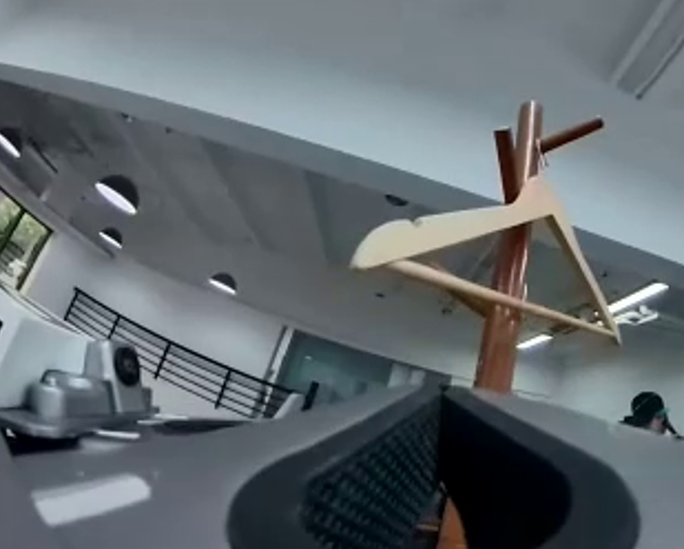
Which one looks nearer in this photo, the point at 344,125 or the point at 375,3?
the point at 344,125

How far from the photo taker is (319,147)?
1.332 metres

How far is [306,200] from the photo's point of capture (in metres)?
4.987

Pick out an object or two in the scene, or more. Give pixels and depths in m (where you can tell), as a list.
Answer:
- brown wooden coat rack (505,311): 0.259 m
- pale wooden clothes hanger (492,253)

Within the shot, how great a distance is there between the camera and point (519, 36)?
5.172ft

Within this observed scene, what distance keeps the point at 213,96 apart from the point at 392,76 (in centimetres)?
88.3

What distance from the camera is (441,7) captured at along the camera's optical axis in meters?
1.679

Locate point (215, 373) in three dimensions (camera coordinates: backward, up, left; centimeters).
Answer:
(-684.0, -196.0, 255.2)

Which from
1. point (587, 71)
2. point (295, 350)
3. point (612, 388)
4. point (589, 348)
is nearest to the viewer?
point (587, 71)

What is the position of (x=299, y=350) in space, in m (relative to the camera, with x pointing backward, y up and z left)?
(-6.675, -1.472, 0.834)

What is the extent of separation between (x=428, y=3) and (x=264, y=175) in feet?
11.718

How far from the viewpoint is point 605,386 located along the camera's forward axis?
167.87 inches

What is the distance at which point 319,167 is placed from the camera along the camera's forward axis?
1457 mm

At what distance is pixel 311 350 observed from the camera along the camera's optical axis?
6641 millimetres

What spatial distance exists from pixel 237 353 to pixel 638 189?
6783 millimetres

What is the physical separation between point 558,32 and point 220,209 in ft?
19.671

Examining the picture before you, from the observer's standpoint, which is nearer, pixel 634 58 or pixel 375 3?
pixel 634 58

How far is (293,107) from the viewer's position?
142.8 centimetres
